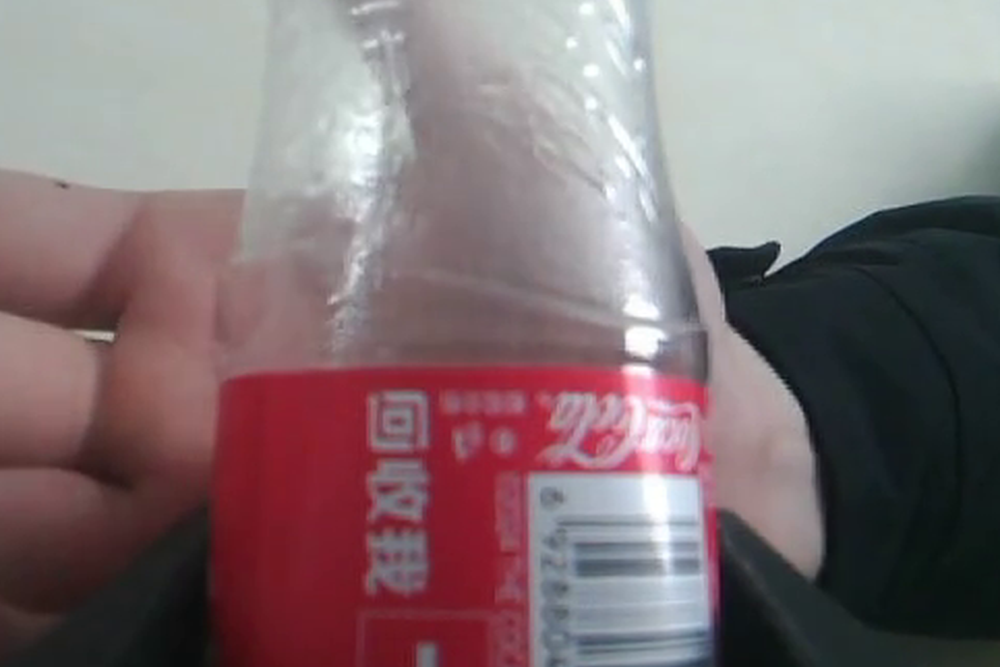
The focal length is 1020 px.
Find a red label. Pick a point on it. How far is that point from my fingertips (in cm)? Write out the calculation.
Where the fingertips would meet: at (478, 580), depth ≈ 12.0 cm
Red label: at (464, 560), depth ≈ 8.2 cm
Ahead = object depth − fingertip depth = 8.2 − 12.0 = -3.8 cm
Right of the fingertips ≈ -0.2 cm
Down from the fingertips ≈ -1.2 cm
Straight-line distance = √(ahead² + right² + down²) = √((-3.8)² + (-0.2)² + (-1.2)²) = 4.0 cm
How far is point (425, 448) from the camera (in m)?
0.084
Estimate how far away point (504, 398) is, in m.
0.085
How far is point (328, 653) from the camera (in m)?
0.082
